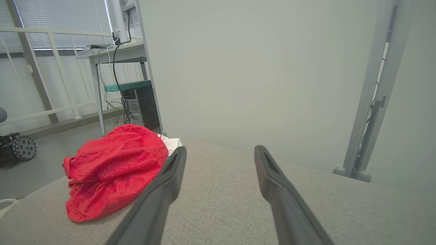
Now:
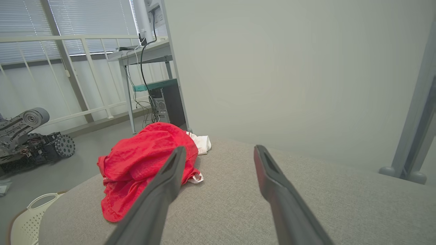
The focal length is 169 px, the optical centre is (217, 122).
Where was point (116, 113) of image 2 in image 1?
[84, 114]
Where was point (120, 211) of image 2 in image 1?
[86, 211]
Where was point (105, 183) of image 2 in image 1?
[70, 185]
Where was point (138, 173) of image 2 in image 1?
[105, 174]
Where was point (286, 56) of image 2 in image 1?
[254, 66]
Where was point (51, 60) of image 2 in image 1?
[11, 53]
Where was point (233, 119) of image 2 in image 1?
[206, 123]
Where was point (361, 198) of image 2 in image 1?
[308, 191]
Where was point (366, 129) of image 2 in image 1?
[321, 133]
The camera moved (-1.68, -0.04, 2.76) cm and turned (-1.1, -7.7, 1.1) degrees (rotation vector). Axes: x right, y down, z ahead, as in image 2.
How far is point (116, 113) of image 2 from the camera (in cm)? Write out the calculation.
In image 1: (84, 114)
Lens distortion: small
Without the rotation = (84, 114) rotated by (1.1, 7.7, -1.1) degrees = (117, 114)
Disparity in x = 117 − 116 = 1 px, too small to triangulate
Depth ≈ 216.7 cm
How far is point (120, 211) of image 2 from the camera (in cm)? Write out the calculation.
In image 1: (86, 211)
Lens distortion: small
Without the rotation = (86, 211) rotated by (1.1, 7.7, -1.1) degrees = (122, 202)
Disparity in y = 202 − 211 = -9 px, too small to triangulate
Depth ≈ 28.3 cm
